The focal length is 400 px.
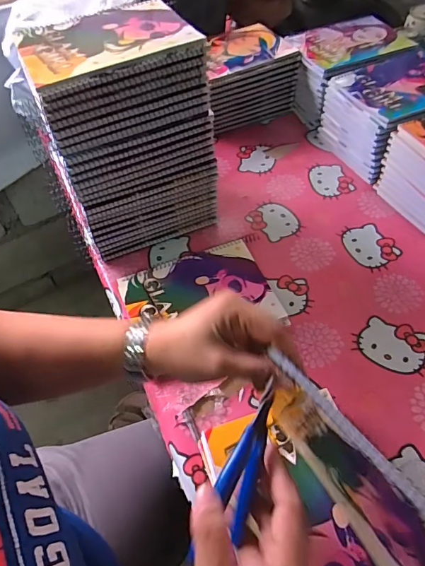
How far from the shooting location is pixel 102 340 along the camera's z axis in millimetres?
341

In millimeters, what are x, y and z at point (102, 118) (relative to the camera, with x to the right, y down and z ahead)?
(-128, -191, 457)

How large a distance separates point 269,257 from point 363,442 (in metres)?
0.371

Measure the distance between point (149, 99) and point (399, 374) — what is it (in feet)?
1.473

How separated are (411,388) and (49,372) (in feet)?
1.351

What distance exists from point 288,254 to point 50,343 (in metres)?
0.393

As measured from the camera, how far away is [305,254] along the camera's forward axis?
2.043 ft

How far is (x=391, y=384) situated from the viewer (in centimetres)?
50.5

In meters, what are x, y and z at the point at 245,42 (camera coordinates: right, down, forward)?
(0.064, -0.477, 0.790)

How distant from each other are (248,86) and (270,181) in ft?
0.679

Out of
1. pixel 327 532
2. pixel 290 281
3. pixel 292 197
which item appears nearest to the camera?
pixel 327 532

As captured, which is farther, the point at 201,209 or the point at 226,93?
the point at 226,93

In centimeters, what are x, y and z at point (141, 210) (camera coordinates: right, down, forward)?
(-10.3, -10.6, 57.8)

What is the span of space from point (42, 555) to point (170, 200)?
0.452 metres

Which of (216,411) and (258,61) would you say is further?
(258,61)

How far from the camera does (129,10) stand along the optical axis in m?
0.501

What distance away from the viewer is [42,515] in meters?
0.247

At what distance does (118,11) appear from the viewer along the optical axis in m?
0.504

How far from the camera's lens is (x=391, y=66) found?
70.9 cm

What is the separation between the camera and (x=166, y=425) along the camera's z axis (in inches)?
19.03

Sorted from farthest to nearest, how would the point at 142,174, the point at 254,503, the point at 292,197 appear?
the point at 292,197, the point at 142,174, the point at 254,503

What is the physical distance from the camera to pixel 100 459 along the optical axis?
510 millimetres

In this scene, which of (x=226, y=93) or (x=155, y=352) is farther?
(x=226, y=93)
